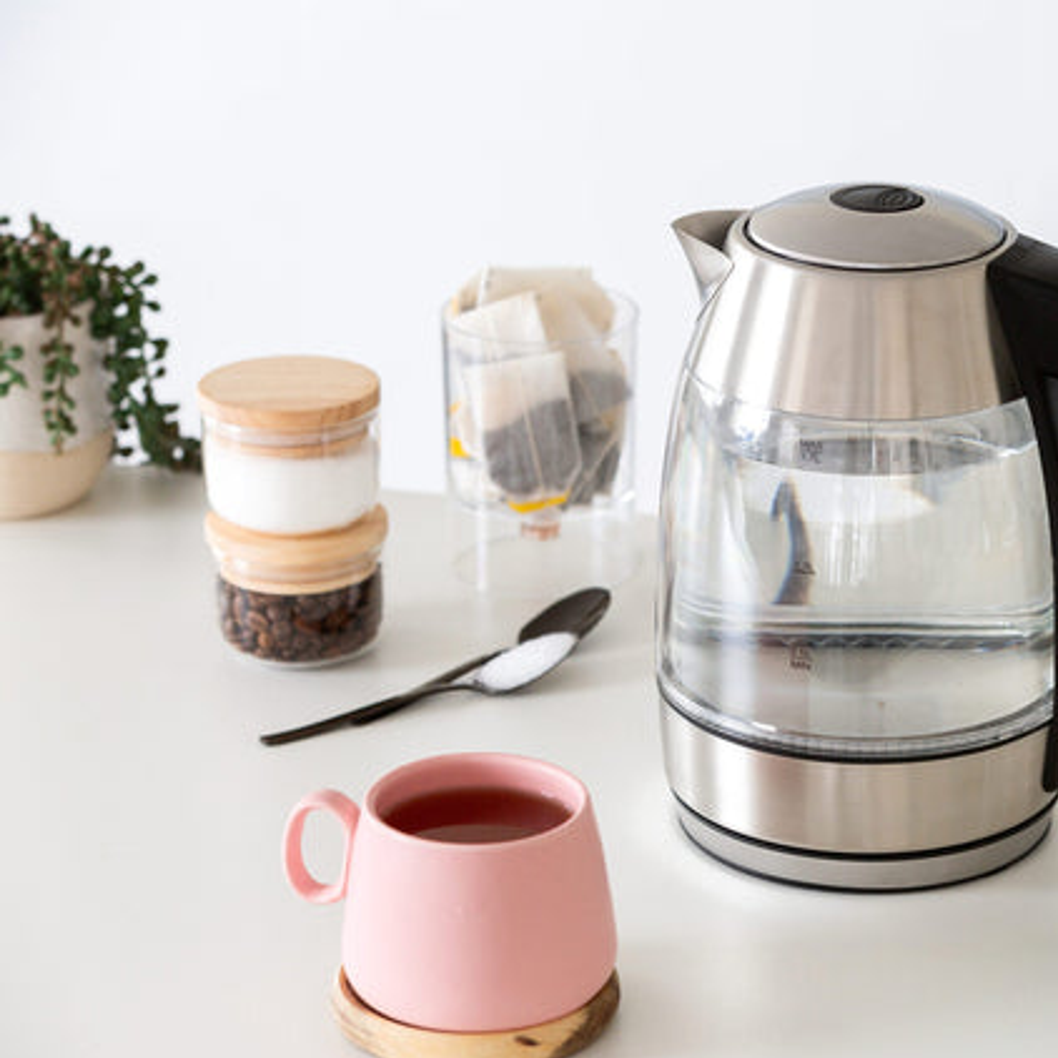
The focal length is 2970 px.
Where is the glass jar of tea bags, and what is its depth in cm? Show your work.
Pixel: (540, 429)
Edge pixels: (535, 269), (545, 592)
Apparent span = √((545 − 535)² + (592 − 269)²) = 323 px
Actual span ≈ 14.1 cm
Depth = focal length × actual span ÷ apparent span = 2970 × 14.1 ÷ 323 = 129.7 cm
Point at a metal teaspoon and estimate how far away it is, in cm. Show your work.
Pixel: (535, 628)
Edge pixels: (267, 745), (610, 597)
Apparent span = √((610 − 267)² + (745 − 597)²) = 374 px
Actual span ≈ 15.8 cm
Depth = focal length × actual span ÷ apparent span = 2970 × 15.8 ÷ 374 = 125.5 cm
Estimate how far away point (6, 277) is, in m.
1.322
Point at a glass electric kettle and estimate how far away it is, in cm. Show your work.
Pixel: (906, 532)
Edge pixels: (841, 883), (966, 201)
Apparent span = √((966 − 841)² + (883 − 201)²) = 693 px
Actual span ≈ 24.3 cm
Depth = focal length × actual span ÷ apparent span = 2970 × 24.3 ÷ 693 = 104.1 cm
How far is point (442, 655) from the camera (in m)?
1.245
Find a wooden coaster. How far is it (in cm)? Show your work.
Pixel: (467, 1041)
Edge pixels: (344, 1034), (595, 1036)
Apparent span = √((595 − 344)² + (1036 − 1034)²) = 251 px
Actual span ≈ 8.0 cm
Depth = focal length × actual span ÷ apparent span = 2970 × 8.0 ÷ 251 = 94.7 cm
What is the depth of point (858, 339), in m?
0.997
